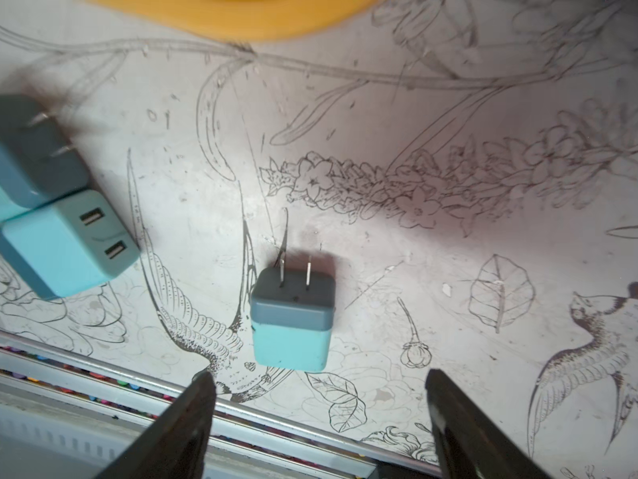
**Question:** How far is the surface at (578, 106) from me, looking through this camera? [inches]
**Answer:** 4.2 inches

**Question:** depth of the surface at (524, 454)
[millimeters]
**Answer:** 62 millimeters

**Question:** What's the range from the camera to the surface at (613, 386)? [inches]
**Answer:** 6.6 inches

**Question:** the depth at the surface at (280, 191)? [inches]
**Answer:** 5.2 inches

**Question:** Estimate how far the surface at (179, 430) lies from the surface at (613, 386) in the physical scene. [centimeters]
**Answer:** 24.5 centimeters

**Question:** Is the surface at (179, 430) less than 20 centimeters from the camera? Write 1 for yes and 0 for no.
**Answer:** 1

